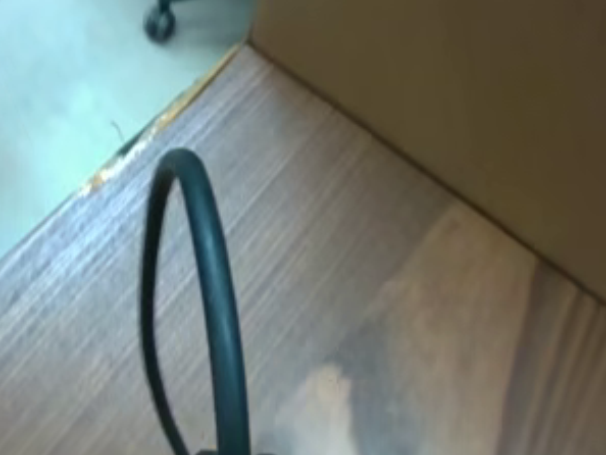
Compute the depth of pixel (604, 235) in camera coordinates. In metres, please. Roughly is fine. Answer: About 0.31m from the camera.
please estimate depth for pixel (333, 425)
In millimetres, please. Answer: Its depth is about 301mm.
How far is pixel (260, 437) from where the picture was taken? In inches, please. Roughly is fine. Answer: Somewhere near 12in.
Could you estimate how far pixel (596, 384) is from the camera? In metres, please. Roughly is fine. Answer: 0.33m.
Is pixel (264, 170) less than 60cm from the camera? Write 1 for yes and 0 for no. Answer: 1
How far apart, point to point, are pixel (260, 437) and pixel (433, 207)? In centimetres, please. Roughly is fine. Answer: About 15cm.
